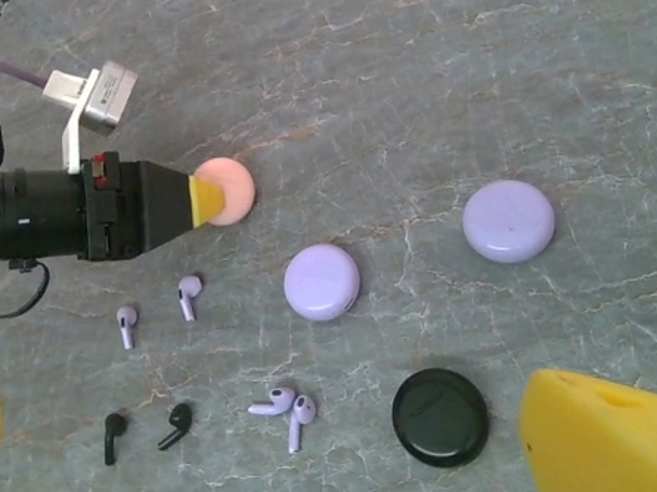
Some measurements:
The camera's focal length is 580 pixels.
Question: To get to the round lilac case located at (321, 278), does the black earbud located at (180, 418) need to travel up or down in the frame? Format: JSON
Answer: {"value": "up"}

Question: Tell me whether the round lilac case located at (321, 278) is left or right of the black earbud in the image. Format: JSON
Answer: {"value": "right"}

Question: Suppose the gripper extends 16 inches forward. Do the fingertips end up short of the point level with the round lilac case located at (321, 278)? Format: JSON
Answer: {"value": false}

